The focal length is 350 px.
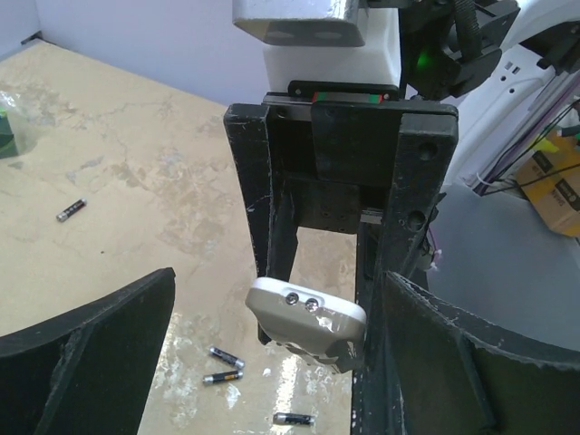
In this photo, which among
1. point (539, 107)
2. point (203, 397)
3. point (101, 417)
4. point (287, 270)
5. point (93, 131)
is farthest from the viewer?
point (539, 107)

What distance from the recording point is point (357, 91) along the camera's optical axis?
0.497ft

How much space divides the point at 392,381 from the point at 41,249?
0.466 m

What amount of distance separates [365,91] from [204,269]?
0.382 m

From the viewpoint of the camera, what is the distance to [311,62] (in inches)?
5.88

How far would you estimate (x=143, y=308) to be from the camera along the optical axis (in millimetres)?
116

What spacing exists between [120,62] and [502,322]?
0.907 metres

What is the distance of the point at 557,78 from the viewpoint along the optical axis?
646 mm

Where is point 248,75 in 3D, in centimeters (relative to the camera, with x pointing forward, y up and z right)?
(74.2, 30.5, -9.9)

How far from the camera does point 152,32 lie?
71.4 cm

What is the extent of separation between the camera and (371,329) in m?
0.168

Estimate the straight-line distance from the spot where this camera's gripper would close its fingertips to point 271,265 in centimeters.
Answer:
3.4

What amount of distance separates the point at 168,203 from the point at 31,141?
0.230 meters

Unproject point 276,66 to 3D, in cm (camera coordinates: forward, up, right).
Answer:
(15.5, 6.8, -0.8)

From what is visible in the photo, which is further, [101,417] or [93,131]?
[93,131]

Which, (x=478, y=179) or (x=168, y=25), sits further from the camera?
(x=478, y=179)

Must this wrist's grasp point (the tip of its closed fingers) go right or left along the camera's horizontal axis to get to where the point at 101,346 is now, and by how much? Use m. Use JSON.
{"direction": "left", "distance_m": 0.042}

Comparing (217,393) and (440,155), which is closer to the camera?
(440,155)

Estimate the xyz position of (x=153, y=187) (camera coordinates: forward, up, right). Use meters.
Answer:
(0.547, 0.052, -0.221)

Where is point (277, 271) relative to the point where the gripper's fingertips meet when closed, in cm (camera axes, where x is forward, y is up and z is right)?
(4.3, -0.3, -0.2)

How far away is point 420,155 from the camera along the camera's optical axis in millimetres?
139

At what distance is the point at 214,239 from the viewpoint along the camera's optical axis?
1.692ft

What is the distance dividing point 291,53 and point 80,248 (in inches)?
16.31

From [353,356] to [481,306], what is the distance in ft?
1.724

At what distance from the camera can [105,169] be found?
0.541m

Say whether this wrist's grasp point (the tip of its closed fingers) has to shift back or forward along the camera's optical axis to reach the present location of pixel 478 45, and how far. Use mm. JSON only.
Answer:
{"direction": "forward", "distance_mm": 75}

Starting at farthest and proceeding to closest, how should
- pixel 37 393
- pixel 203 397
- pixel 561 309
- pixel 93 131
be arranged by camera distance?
pixel 561 309, pixel 93 131, pixel 203 397, pixel 37 393
